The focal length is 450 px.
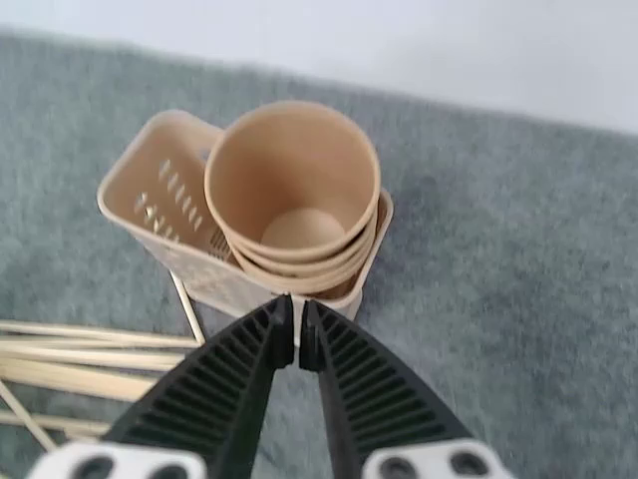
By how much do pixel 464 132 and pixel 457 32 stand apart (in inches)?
3.49

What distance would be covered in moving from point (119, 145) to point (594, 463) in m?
0.482

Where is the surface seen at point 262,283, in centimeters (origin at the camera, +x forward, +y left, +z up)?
(23.8, 2.8, -2.6)

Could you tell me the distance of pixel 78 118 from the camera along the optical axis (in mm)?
460

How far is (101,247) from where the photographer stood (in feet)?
1.317

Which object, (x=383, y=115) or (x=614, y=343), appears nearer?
(x=614, y=343)

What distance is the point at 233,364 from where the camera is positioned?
0.337 ft

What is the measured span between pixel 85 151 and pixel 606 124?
0.508 meters

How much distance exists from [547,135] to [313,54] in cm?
24.2

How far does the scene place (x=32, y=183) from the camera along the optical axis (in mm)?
430

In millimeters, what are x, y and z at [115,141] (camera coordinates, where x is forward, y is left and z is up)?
(448, 197, 92)

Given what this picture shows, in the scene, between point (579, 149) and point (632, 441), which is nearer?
point (632, 441)

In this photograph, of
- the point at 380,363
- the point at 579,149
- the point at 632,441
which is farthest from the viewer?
the point at 579,149

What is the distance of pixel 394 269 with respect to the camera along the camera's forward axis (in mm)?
381

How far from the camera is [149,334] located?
1.204 feet

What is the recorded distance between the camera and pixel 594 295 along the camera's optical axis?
1.206 feet

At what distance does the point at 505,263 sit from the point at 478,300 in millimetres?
42

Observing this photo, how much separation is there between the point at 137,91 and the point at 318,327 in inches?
17.24

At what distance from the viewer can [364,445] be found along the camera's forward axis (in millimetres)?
82

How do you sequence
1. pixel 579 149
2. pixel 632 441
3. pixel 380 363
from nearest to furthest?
pixel 380 363, pixel 632 441, pixel 579 149

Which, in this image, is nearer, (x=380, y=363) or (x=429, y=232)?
(x=380, y=363)

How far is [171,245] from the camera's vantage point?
0.809 ft

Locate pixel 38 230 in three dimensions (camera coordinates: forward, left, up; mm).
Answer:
(410, 250, 5)
